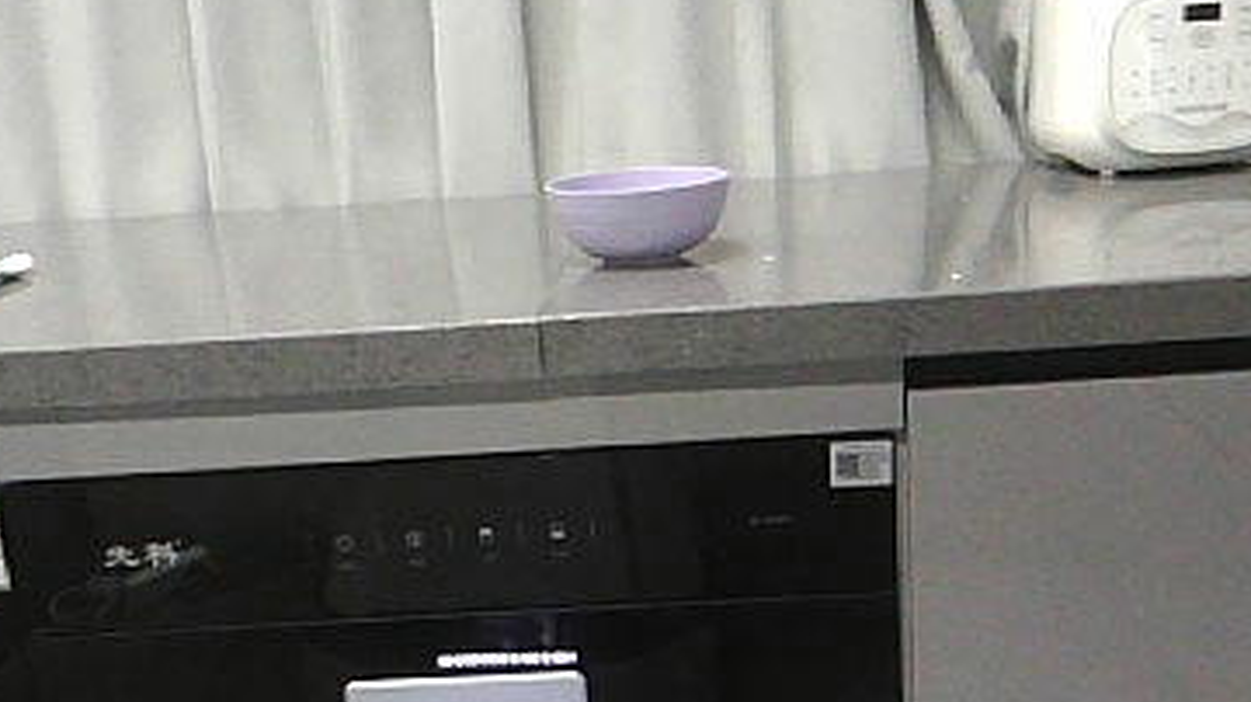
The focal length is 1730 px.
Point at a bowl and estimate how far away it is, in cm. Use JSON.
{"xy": [651, 213], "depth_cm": 118.1}
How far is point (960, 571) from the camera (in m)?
1.124
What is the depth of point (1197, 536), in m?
1.107
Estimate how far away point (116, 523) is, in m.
1.142
